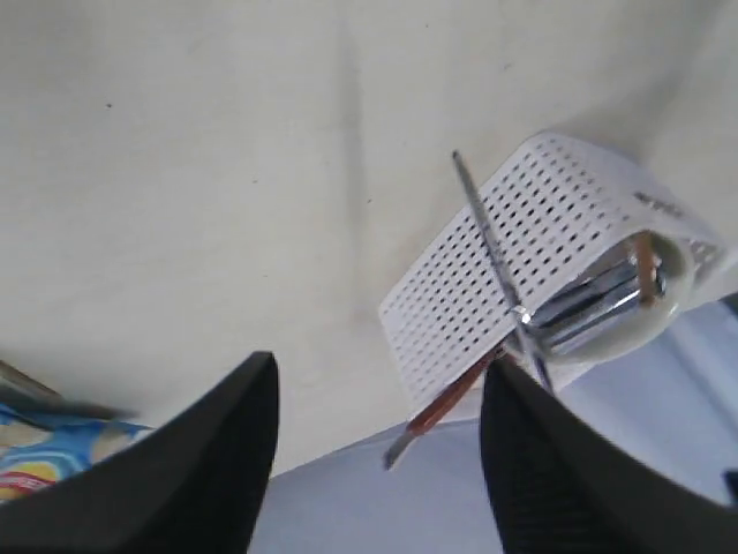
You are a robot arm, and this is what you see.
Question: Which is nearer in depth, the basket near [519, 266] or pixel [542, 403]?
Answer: pixel [542, 403]

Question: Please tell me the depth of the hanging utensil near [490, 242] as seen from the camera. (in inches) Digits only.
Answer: 13.8

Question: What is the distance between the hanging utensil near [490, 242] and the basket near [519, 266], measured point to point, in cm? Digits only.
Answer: 2.7

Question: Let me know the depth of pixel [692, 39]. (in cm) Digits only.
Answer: 32.2

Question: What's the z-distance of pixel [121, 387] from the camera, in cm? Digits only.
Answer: 40.0

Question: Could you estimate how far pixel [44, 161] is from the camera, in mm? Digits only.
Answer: 242

